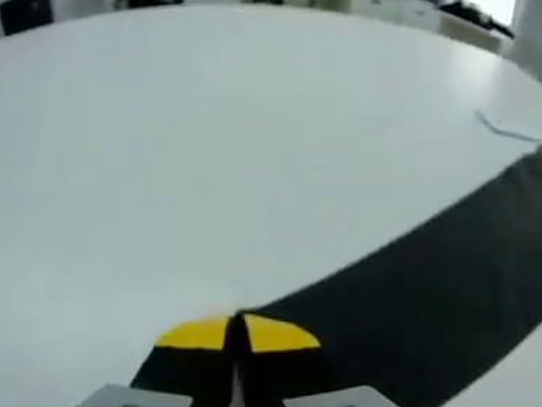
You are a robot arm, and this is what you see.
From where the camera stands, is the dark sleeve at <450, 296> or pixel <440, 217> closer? The dark sleeve at <450, 296>
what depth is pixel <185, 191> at 192 millimetres
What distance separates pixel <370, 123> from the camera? 277 millimetres
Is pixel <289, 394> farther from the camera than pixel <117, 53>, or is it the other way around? Pixel <117, 53>
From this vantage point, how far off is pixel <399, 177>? 225 millimetres
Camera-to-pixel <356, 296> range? 148 millimetres
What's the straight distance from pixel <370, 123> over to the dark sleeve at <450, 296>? 184 millimetres
